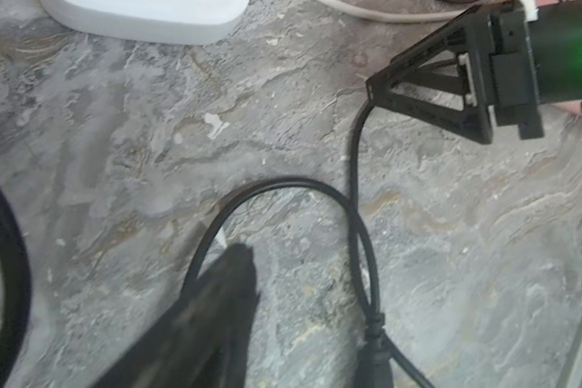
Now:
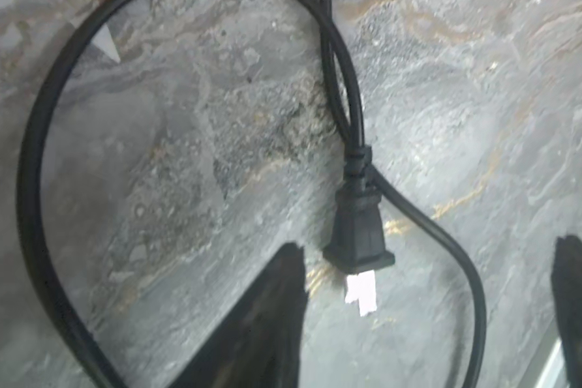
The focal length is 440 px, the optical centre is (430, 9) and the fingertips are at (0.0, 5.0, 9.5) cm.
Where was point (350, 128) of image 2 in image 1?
[369, 299]
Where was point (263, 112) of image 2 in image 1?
[309, 286]
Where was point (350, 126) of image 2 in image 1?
[369, 297]
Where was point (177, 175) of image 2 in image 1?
[252, 335]
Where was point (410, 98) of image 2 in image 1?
[407, 276]
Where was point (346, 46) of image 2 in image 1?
[368, 235]
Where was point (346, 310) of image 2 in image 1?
out of view
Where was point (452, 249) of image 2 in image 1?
out of view
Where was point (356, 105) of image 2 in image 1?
[376, 280]
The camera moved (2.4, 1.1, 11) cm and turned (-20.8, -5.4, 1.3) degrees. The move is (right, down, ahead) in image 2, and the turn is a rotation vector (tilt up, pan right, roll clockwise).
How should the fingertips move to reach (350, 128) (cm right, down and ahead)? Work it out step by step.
In image 1: (369, 299)
Lens distortion: small
Corrected for the turn = (369, 299) rotated by (20.8, 5.4, -1.3) degrees = (421, 107)
Shift in x = 421 − 350 = 71 px
Pixels from centre = 421 − 430 = -9 px
Depth = (focal length × move right − pixels from centre × move ahead) / shift = (440 × 2.4 − (-9) × 11) / 71 = (1056 − (-99)) / 71 = 1155 / 71 = 16.3 cm
Right of the camera ≈ -3.0 cm
Down from the camera ≈ 4.1 cm
Offset = (right, down, depth) − fingertips = (-3.0, 4.1, 16.3) − (0.0, 5.0, 9.5) = (-3.0, -0.9, 6.8) cm
Would the fingertips close on that exact spot? no
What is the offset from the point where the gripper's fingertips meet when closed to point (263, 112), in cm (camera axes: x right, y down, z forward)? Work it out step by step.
In image 1: (309, 286)
Lens distortion: small
Corrected for the turn = (309, 286) rotated by (20.8, 5.4, -1.3) degrees = (370, 96)
Shift in x = 370 − 263 = 107 px
Pixels from centre = 370 − 430 = -60 px
Depth = (focal length × move right − pixels from centre × move ahead) / shift = (440 × 2.4 − (-60) × 11) / 107 = (1056 − (-660)) / 107 = 1716 / 107 = 16.0 cm
Right of the camera ≈ -6.1 cm
Down from the camera ≈ 3.5 cm
Offset = (right, down, depth) − fingertips = (-6.1, 3.5, 16.0) − (0.0, 5.0, 9.5) = (-6.1, -1.5, 6.5) cm
Would the fingertips close on that exact spot? no
